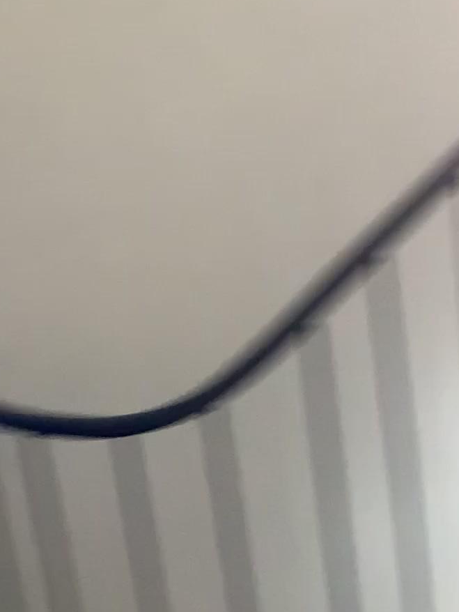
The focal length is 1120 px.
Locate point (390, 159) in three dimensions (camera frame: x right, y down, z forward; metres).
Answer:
(0.30, -0.28, 2.14)

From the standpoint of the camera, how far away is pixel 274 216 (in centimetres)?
207

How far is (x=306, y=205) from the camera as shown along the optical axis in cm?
209

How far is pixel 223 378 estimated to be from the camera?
2.06 m

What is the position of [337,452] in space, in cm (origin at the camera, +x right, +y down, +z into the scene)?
(21, 29, 227)

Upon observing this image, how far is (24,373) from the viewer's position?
6.39ft

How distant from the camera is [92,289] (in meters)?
1.96

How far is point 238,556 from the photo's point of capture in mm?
2250

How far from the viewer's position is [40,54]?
181 centimetres

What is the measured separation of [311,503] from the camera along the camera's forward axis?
226 centimetres

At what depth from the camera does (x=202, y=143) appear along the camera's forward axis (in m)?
1.97

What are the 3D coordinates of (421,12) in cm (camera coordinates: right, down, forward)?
(36, -55, 209)
